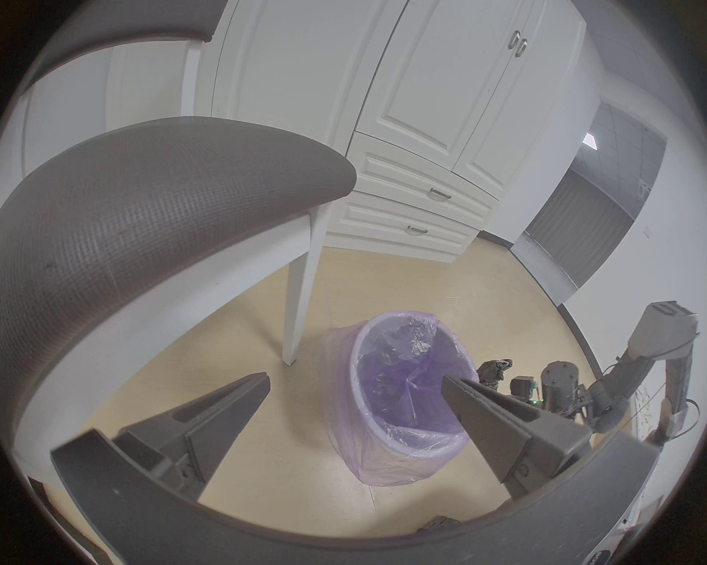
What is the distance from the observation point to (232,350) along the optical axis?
0.40 meters

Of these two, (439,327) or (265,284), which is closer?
(439,327)

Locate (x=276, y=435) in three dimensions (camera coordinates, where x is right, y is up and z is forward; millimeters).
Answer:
(-158, -315, 309)

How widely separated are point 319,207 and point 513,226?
246.3cm

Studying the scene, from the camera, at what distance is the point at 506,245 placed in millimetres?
1926

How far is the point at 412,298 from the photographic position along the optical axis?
2.396 feet

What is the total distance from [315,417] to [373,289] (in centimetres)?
46.1

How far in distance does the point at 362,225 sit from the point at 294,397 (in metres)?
0.62

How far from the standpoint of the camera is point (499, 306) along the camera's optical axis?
3.097 feet

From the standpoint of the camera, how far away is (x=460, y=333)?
2.246ft

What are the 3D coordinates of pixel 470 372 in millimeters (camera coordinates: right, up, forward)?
(204, -156, 282)

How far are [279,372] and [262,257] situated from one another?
1.219 feet

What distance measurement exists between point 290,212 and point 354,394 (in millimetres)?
209

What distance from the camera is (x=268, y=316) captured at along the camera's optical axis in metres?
0.49

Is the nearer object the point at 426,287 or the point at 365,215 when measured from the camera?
the point at 365,215

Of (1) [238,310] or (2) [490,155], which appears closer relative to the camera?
(1) [238,310]

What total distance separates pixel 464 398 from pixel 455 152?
77.8 centimetres

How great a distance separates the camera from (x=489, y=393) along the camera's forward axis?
0.06m

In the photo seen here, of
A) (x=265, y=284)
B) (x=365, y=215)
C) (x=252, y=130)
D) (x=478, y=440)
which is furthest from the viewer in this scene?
(x=365, y=215)

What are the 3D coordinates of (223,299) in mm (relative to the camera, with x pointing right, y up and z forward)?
(-89, -12, 115)

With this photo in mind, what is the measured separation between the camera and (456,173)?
2.015ft

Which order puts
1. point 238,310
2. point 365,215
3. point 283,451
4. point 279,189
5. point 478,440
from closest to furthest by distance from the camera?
point 478,440 < point 279,189 < point 283,451 < point 238,310 < point 365,215

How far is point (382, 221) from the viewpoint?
2.400ft
